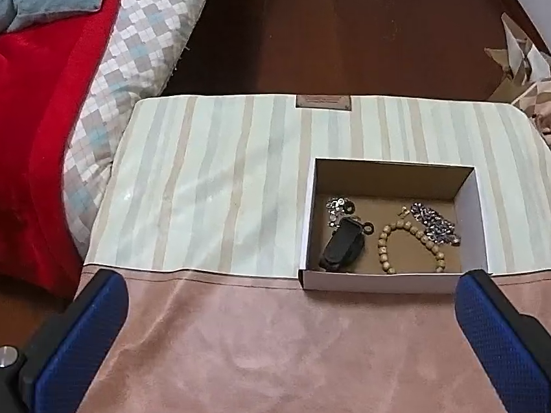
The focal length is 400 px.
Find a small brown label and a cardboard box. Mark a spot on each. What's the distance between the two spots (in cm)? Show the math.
Small brown label: at (327, 103), depth ≈ 52.7 cm
Cardboard box: at (381, 187), depth ≈ 43.2 cm
Offset in the image plane ≈ 11.8 cm
Depth offset = 52.7 - 43.2 = 9.5 cm
Total distance = sqrt(offset in the image plane^2 + depth offset^2) = sqrt(11.8^2 + 9.5^2) = 15.1 cm
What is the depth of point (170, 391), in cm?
33.2
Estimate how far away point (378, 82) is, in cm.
116.2
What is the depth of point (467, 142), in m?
0.48
